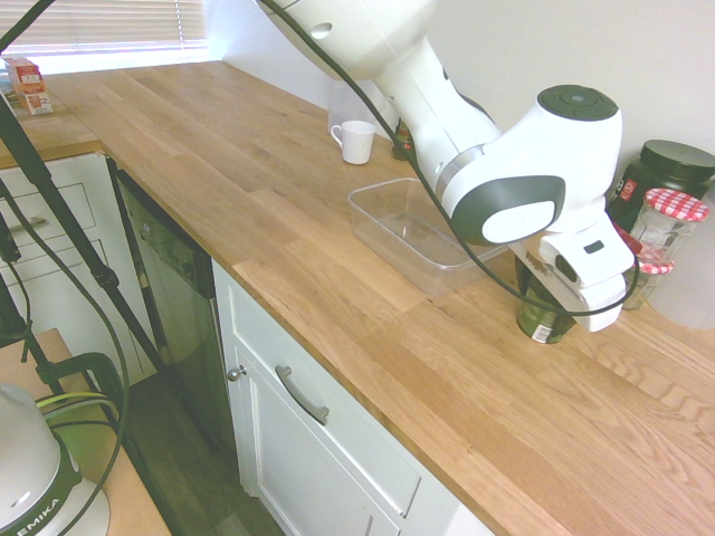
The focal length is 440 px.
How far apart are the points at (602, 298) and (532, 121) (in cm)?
20.7
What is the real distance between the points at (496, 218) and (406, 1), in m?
0.207
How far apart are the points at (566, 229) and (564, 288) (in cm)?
9.3
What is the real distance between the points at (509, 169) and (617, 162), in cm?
10.5
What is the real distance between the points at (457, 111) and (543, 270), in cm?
22.9
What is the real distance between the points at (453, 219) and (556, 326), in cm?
27.6
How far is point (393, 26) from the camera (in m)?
0.262
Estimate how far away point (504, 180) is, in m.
0.389
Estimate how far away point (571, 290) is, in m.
0.501
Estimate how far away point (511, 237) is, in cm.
42.1
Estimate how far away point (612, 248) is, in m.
0.453
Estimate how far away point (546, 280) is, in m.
0.546
